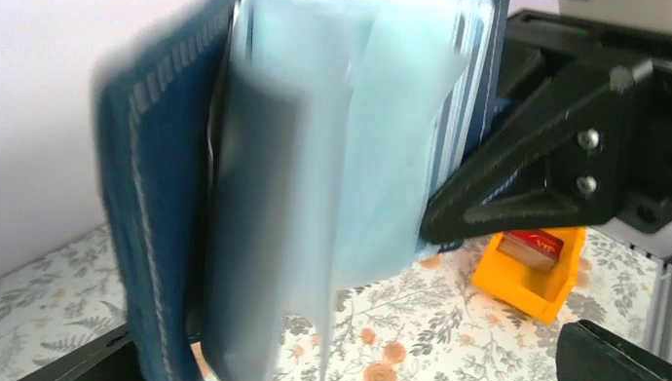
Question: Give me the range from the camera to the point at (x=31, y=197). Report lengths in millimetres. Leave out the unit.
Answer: 525

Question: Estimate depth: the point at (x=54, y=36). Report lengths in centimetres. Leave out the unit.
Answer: 45.1

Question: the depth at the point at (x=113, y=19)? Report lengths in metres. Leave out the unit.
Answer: 0.488

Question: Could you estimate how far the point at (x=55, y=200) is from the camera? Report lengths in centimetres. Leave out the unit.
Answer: 55.1

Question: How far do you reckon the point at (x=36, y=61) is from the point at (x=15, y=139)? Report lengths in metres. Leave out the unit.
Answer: 0.092

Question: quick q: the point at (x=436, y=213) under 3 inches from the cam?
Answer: No.

